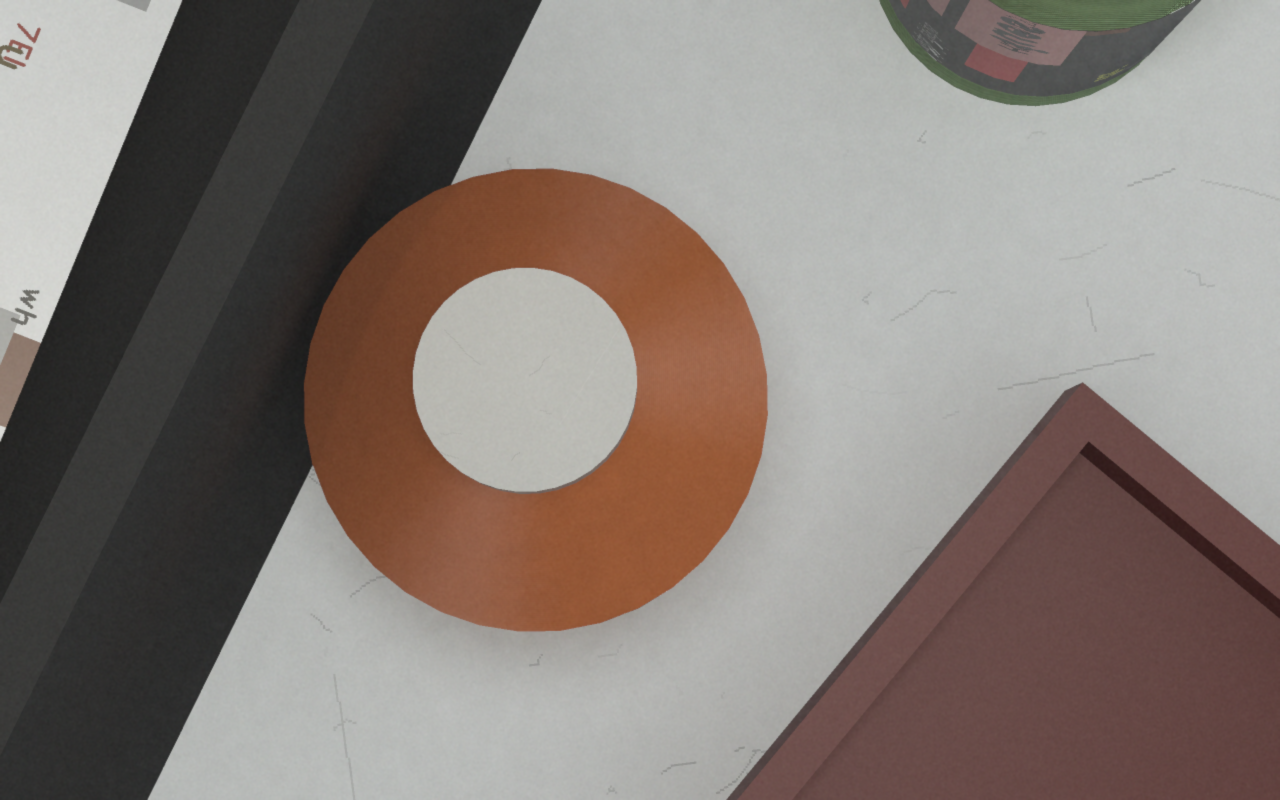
Q: Am I right that the bottle at pixel 535,400 is closer to the camera than point 49,28, or not? Reply YES or NO.
A: YES
Q: I want the one farther from the camera, point 964,149 or point 146,56.
A: point 964,149
Q: In this picture, how far from the camera is point 426,164? Roughly is fine.
A: 671 millimetres
Q: Is point 371,492 nearer to the point the photo was taken from than point 794,507? Reply YES or NO.
A: YES
Q: Now find how far point 964,149 is from the bottle at pixel 535,400. Roughly is fine.
A: 207 millimetres
Q: what depth is point 1269,430 at
Roughly is fine.
A: 728 millimetres
